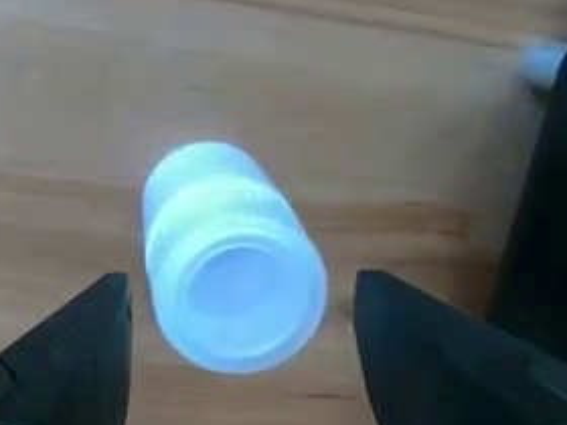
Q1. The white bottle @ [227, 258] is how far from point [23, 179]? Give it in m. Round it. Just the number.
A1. 0.08

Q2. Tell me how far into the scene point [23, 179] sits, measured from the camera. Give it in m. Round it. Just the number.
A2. 0.16

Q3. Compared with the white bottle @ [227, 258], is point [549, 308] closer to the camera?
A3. no

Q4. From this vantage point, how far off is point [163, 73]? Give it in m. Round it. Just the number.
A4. 0.17

